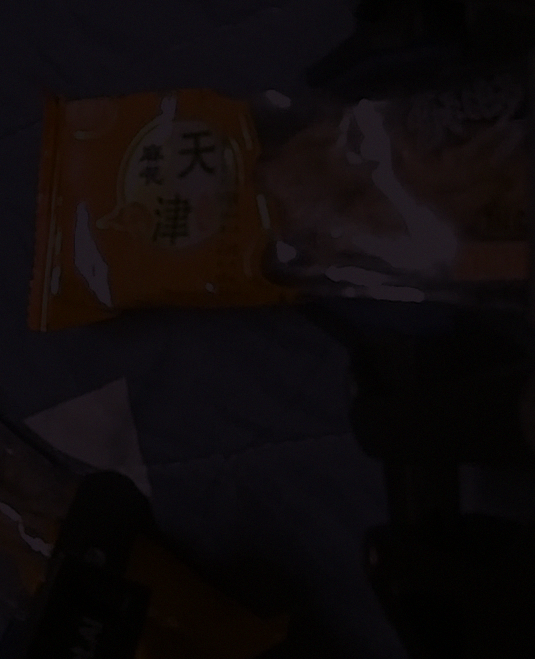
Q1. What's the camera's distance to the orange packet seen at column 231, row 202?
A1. About 14.1 centimeters

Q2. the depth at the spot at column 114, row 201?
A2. About 14.9 centimeters

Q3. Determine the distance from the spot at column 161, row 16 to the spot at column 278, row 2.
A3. About 3.3 centimeters

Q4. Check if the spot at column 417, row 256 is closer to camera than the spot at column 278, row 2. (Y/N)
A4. Y

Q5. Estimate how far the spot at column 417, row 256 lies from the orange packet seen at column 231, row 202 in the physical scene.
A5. About 3.6 centimeters

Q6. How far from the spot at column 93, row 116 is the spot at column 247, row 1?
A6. About 5.7 centimeters

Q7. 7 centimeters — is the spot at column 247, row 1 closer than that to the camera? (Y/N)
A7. N

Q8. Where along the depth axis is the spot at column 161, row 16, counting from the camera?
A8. About 18.6 centimeters

